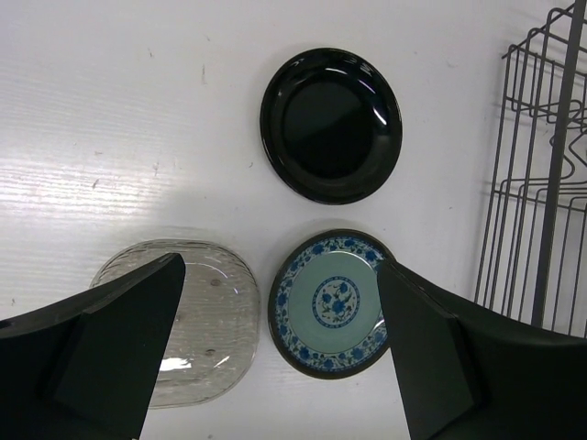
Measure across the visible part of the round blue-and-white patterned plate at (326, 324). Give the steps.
Real span ~ 14.8 cm
Opposite edges: (325, 378), (332, 230)
Apparent span = sqrt((332 - 325)**2 + (378 - 230)**2) = 148 px
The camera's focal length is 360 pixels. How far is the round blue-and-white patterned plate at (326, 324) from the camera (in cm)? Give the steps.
Distance = focal length * real span / apparent span = 360 * 14.8 / 148 = 36.0 cm
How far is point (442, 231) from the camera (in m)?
0.413
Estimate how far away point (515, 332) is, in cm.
7.2
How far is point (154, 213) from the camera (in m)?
0.313
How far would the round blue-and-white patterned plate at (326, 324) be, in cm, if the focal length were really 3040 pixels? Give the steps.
Distance = focal length * real span / apparent span = 3040 * 14.8 / 148 = 304.0 cm
